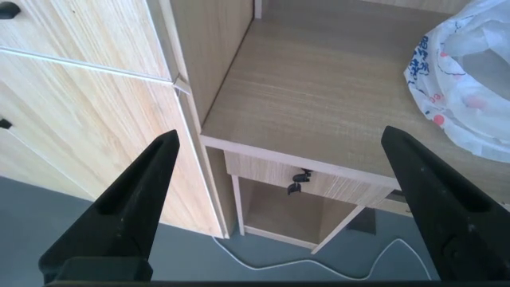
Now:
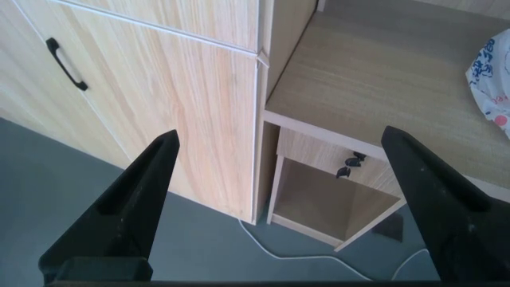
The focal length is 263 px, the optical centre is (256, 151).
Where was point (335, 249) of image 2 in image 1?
[311, 252]
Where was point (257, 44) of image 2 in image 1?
[170, 72]
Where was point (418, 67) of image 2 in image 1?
[359, 69]
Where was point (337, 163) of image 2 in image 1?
[288, 179]
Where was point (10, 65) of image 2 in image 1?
out of view
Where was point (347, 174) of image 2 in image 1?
[299, 190]
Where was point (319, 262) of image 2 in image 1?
[297, 268]
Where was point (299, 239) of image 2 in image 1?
[274, 247]
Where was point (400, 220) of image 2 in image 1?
[372, 213]
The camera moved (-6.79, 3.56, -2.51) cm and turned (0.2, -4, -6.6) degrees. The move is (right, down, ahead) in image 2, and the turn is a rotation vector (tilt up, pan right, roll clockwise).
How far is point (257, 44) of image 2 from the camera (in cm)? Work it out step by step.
Same point in image 1: (170, 72)
Lens distortion: small
Without the rotation = (170, 72) rotated by (-0.2, 4, 6.6) degrees = (199, 66)
Disparity in x = 199 - 257 = -58 px
Pixels from centre = 199 - 256 = -57 px
Depth = (focal length · move right - pixels from centre · move ahead) / disparity = (263 · (-6.79) - (-57) · (-2.51)) / (-58) = (-1785.77 - 143.07) / (-58) = -1928.84 / (-58) = 33.3 cm
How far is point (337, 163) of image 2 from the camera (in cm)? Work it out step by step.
Same point in image 1: (288, 179)
Lens distortion: small
Without the rotation = (288, 179) rotated by (-0.2, 4, 6.6) degrees = (303, 185)
Disparity in x = 303 - 337 = -34 px
Pixels from centre = 303 - 256 = 47 px
Depth = (focal length · move right - pixels from centre · move ahead) / disparity = (263 · (-6.79) - 47 · (-2.51)) / (-34) = (-1785.77 - (-117.97)) / (-34) = -1667.8 / (-34) = 49.1 cm
